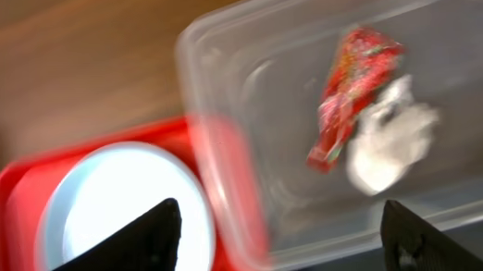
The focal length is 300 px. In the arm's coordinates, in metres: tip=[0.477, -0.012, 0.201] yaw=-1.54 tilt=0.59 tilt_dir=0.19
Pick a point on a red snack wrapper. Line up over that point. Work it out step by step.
Red snack wrapper: at (370, 53)
Spot straight below the gripper: (302, 170)
Error right in the picture ~ 0.066 m
Error up in the picture ~ 0.112 m
Picture right, in the arm's axes = (cos(yaw), sin(yaw)) = (cos(-1.54), sin(-1.54)) = (0.031, -1.000)
Picture up, in the arm's axes = (-sin(yaw), cos(yaw)) = (1.000, 0.031)
Move = error right * picture right + error up * picture up = 0.066 * (0.031, -1.000) + 0.112 * (1.000, 0.031) = (0.114, -0.063) m
Target = tip + move = (0.477, -0.012) + (0.114, -0.063) = (0.591, -0.075) m
Length of the move = sqrt(0.114**2 + (-0.063)**2) = 0.130 m
Lined up before moving (within 0.02 m)? 0.130 >= 0.02, so no
